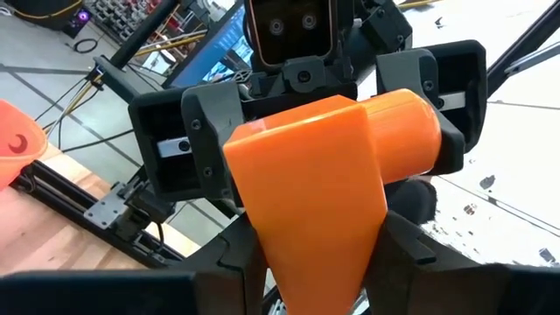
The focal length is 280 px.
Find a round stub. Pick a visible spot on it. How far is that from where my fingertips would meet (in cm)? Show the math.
Where the fingertips would meet: at (308, 209), depth ≈ 11.0 cm
Round stub: at (407, 131), depth ≈ 8.5 cm
Forward = object depth - fingertip depth = 8.5 - 11.0 = -2.5 cm
Right of the fingertips ≈ 2.7 cm
Down from the fingertips ≈ -2.8 cm
Distance = √(forward² + right² + down²) = √((-2.5)² + 2.7² + (-2.8)²) = 4.6 cm
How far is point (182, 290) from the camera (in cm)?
3.6
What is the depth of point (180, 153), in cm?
15.5
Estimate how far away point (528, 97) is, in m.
2.551
